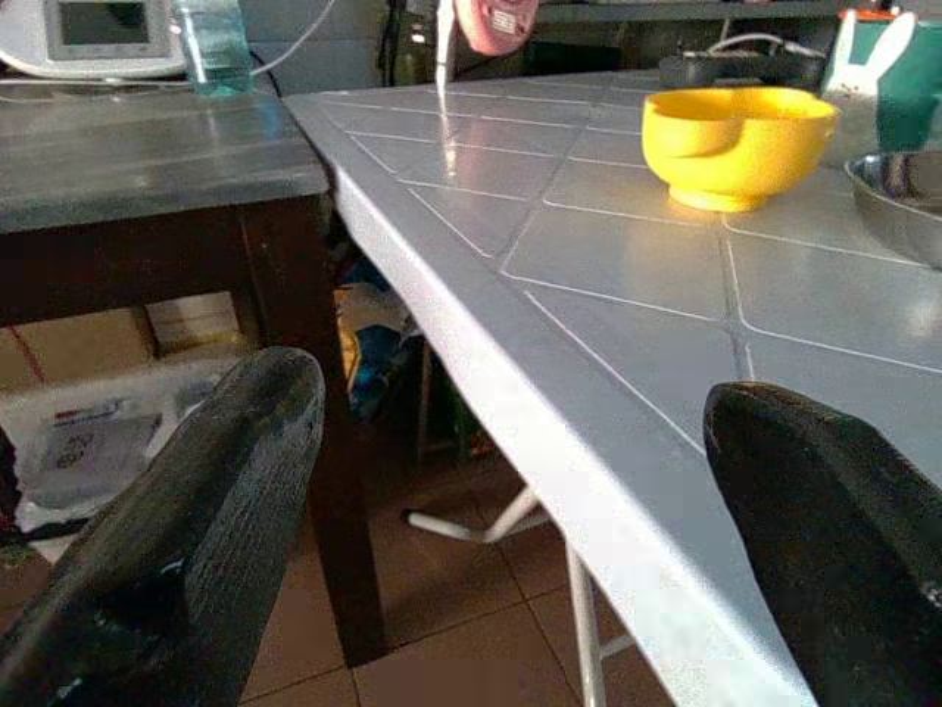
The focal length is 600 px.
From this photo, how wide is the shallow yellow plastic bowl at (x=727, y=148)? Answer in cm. Something like 9.9 centimeters.
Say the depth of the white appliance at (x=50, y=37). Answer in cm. 66.4 centimeters or so.
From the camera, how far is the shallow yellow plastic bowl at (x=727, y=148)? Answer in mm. Somewhere near 315 millimeters.
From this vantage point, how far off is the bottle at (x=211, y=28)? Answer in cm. Close to 62.8 centimeters.
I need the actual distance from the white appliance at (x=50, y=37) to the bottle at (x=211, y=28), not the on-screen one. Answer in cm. Somewhere around 19.8 centimeters.
